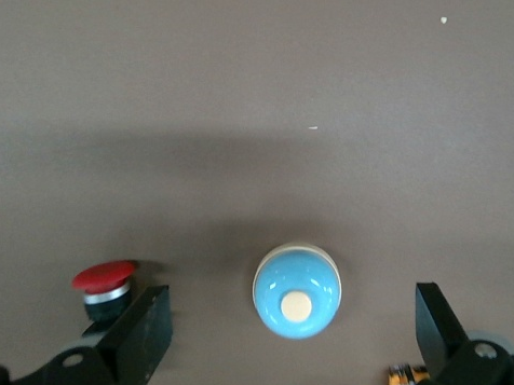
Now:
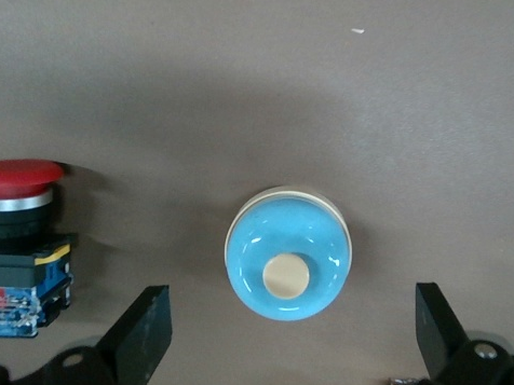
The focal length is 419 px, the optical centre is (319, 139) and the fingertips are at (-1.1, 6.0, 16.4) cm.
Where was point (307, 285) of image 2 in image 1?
[311, 309]
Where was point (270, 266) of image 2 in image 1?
[284, 302]
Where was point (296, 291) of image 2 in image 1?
[305, 315]
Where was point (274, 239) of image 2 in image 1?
[284, 282]
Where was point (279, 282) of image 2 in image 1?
[292, 311]
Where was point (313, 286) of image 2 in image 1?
[316, 309]
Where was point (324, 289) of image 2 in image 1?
[325, 310]
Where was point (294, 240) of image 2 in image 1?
[296, 280]
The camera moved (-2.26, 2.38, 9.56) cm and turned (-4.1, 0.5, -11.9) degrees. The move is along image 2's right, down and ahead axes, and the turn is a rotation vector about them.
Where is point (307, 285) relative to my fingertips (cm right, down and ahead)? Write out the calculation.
In image 1: (311, 309)
Lens distortion: small
Without the rotation = (311, 309) rotated by (4.1, -0.5, 11.9) degrees = (277, 270)
Disparity in x = 277 - 307 = -30 px
Pixels from centre = 277 - 319 = -42 px
Depth = (focal length · move right - pixels from centre · move ahead) / disparity = (419 · (-2.26) - (-42) · 9.56) / (-30) = (-946.94 - (-401.52)) / (-30) = -545.42 / (-30) = 18.2 cm
Right of the camera = (x - centre x) · depth / focal length = (307 - 319) · 18.2 / 419 = -0.5 cm
Down from the camera = (y - centre y) · depth / focal length = (285 - 139) · 18.2 / 419 = 6.3 cm
From the fingertips = (right, down, depth) - fingertips = (-0.5, 6.3, 18.2) - (-1.1, 6.0, 16.4) = (0.6, 0.3, 1.8) cm
Is that point where the fingertips would close? no
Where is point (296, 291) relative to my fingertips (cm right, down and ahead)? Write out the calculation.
In image 1: (305, 315)
Lens distortion: small
Without the rotation = (305, 315) rotated by (4.1, -0.5, 11.9) degrees = (270, 274)
Disparity in x = 270 - 296 = -26 px
Pixels from centre = 270 - 319 = -49 px
Depth = (focal length · move right - pixels from centre · move ahead) / disparity = (419 · (-2.26) - (-49) · 9.56) / (-26) = (-946.94 - (-468.44)) / (-26) = -478.5 / (-26) = 18.4 cm
Right of the camera = (x - centre x) · depth / focal length = (296 - 319) · 18.4 / 419 = -1.0 cm
Down from the camera = (y - centre y) · depth / focal length = (291 - 139) · 18.4 / 419 = 6.7 cm
From the fingertips = (right, down, depth) - fingertips = (-1.0, 6.7, 18.4) - (-1.1, 6.0, 16.4) = (0.1, 0.7, 2.0) cm
Is that point where the fingertips would close? no
